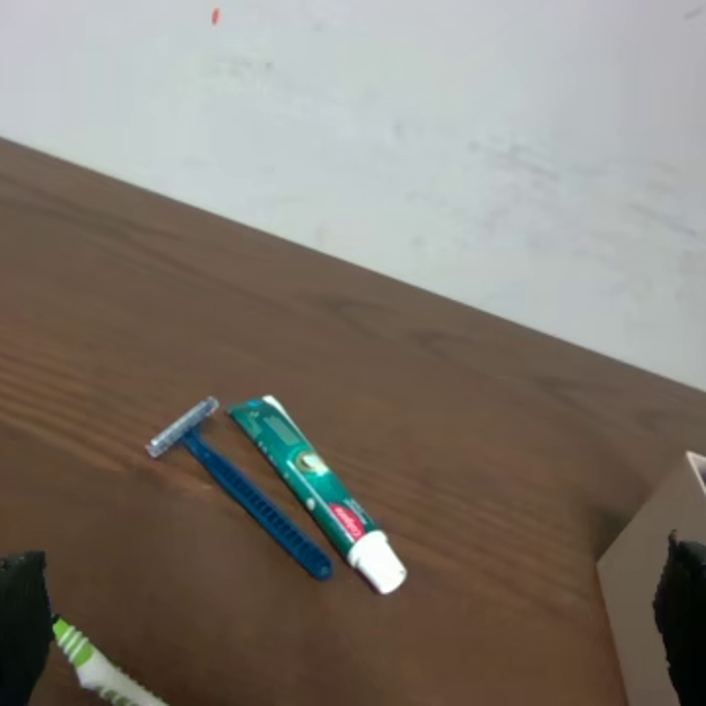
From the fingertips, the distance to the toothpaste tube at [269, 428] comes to 0.268 m.
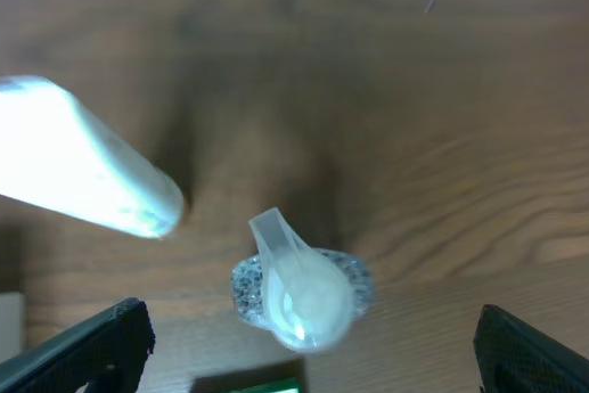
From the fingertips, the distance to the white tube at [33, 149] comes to 0.113 m.
